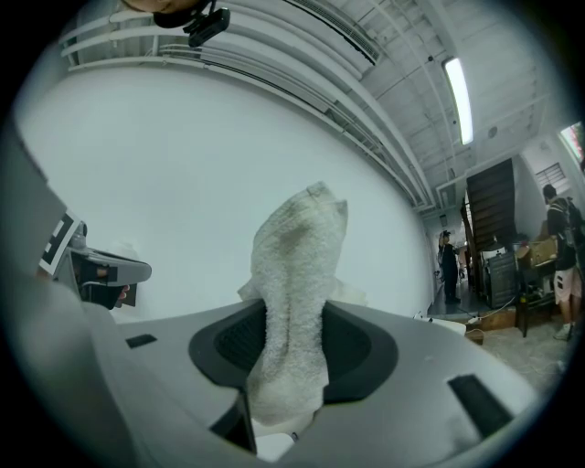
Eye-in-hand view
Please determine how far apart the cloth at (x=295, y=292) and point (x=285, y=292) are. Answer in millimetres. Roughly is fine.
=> approx. 8 millimeters
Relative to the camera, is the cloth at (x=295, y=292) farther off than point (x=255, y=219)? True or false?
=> false
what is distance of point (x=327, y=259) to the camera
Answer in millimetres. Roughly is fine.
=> approx. 98 millimeters
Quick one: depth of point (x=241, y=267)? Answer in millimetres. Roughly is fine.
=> approx. 501 millimeters
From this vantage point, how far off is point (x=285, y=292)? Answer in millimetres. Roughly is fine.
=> approx. 95 millimeters
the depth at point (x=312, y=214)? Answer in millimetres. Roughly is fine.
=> approx. 102 millimeters
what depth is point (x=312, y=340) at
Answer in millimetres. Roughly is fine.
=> approx. 83 millimeters
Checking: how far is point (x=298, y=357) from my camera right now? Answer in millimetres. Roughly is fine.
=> approx. 80 millimeters
